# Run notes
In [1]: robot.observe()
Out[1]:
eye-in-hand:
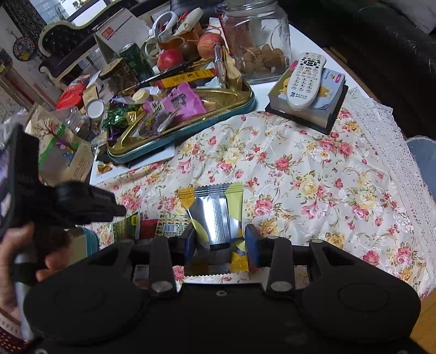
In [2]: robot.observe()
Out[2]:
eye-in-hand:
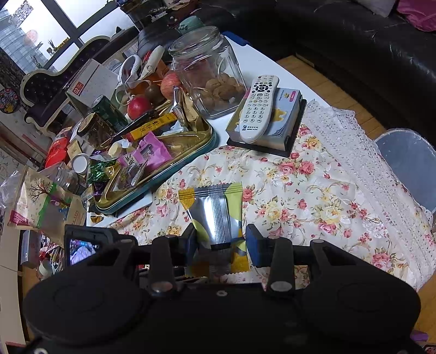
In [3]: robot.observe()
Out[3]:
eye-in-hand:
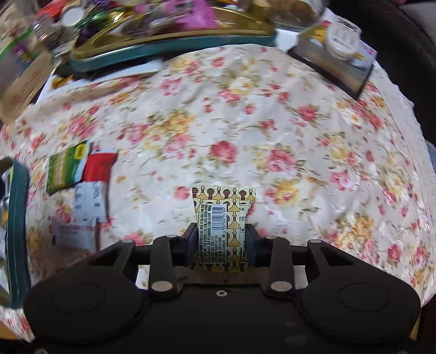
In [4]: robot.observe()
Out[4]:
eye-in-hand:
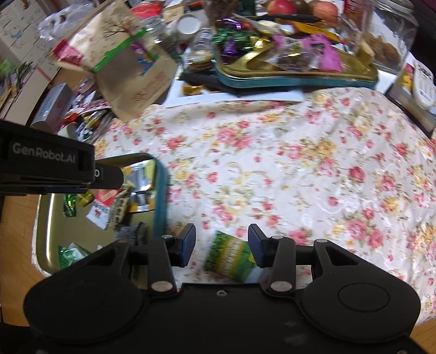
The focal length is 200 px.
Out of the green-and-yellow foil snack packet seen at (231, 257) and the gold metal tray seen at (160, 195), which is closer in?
green-and-yellow foil snack packet
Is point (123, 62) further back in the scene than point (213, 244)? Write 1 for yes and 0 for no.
1
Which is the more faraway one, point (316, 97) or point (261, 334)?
point (316, 97)
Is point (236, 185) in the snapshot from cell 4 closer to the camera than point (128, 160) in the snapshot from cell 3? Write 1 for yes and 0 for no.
0
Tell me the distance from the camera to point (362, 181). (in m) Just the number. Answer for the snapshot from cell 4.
0.222
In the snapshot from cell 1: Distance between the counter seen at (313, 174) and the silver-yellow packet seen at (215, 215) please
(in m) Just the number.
0.198
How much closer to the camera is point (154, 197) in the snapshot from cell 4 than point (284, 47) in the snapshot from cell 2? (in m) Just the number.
0.593
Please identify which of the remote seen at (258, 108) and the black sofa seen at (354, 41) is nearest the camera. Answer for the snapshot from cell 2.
remote
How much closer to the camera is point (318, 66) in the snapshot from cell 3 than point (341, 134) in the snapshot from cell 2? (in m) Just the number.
0.072
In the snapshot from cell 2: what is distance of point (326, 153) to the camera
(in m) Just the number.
0.303
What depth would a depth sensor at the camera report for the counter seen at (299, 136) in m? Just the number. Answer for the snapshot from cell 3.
0.196
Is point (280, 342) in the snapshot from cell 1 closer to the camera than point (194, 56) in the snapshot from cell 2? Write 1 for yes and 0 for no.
1
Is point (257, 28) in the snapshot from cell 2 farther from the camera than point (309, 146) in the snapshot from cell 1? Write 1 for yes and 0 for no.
1
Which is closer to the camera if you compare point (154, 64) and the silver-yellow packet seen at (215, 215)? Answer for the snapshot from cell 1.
silver-yellow packet seen at (215, 215)
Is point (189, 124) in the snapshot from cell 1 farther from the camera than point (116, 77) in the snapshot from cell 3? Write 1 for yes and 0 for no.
1
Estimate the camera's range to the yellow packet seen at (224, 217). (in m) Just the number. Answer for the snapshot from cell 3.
0.132
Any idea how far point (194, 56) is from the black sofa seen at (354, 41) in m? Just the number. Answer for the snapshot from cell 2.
0.564
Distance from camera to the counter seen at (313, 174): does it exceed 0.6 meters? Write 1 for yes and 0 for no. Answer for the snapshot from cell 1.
0
